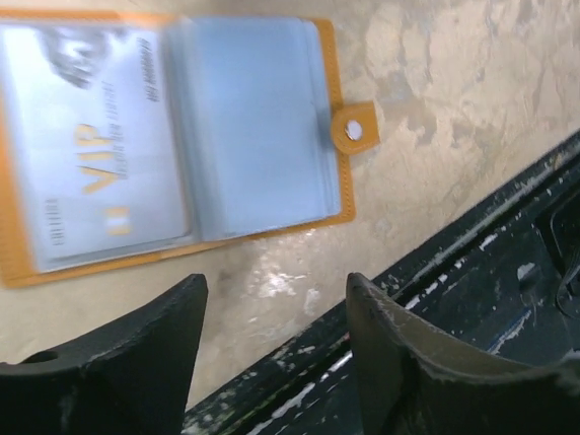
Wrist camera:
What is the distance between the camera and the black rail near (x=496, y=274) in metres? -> 0.253
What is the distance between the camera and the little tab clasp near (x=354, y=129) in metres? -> 0.188
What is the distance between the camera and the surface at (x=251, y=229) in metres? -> 0.176
